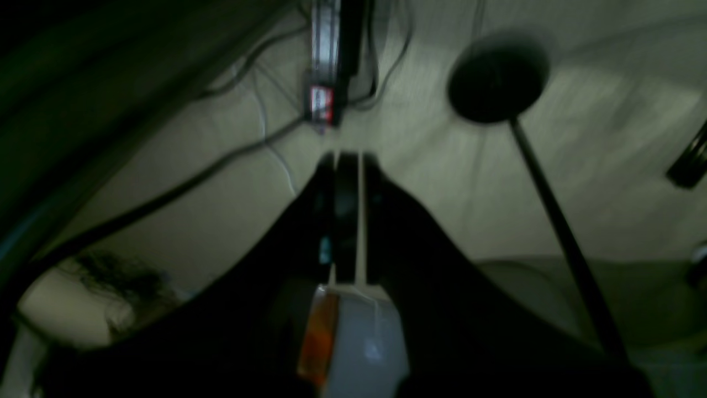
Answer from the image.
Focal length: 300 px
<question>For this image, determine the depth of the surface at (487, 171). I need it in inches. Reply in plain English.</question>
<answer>The surface at (487, 171) is at a depth of 15.6 inches.</answer>
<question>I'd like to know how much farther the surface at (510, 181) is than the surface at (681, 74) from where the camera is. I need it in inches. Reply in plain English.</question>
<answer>The surface at (510, 181) is farther from the camera than the surface at (681, 74) by 4.4 inches.</answer>
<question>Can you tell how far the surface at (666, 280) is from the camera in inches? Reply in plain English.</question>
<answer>The estimated depth of the surface at (666, 280) from the camera is 19.1 inches.</answer>
